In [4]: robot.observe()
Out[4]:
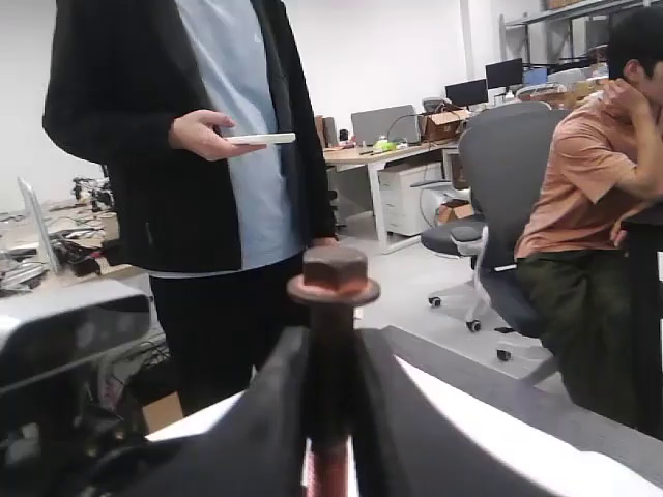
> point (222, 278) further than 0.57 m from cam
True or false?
True.
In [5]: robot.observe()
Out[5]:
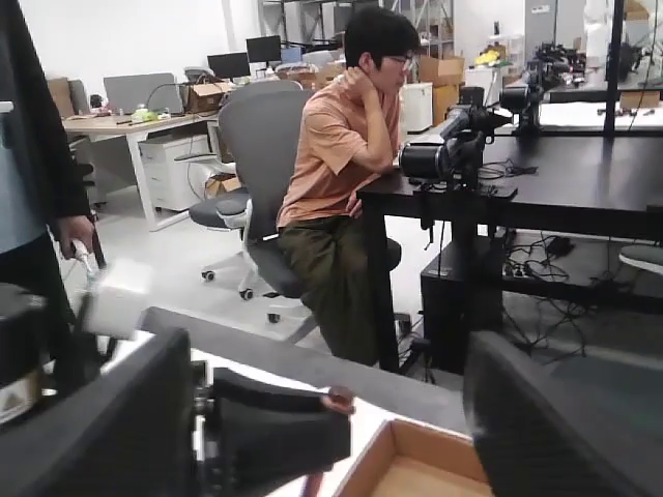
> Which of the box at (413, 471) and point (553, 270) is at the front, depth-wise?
box at (413, 471)
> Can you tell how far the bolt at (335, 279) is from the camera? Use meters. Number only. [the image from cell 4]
0.11
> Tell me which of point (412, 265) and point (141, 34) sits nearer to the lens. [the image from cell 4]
point (141, 34)
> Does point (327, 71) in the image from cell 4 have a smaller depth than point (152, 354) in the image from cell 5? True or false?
False.
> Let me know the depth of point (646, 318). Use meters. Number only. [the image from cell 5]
1.87
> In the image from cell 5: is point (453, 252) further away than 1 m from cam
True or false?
True.
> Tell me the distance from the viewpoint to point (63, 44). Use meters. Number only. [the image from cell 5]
4.06
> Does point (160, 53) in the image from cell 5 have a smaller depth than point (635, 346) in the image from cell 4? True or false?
False.
